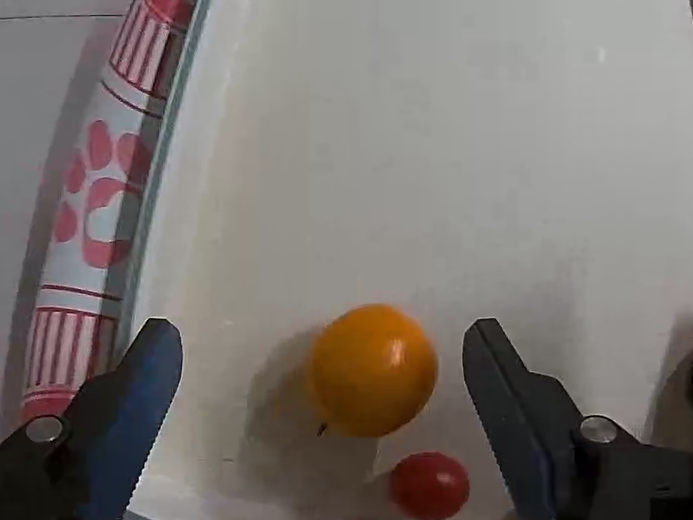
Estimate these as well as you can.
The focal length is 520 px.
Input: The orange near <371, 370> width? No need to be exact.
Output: 35 mm
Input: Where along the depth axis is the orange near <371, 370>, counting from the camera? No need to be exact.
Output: 124 mm
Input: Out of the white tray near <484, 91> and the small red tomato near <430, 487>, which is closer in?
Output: The small red tomato
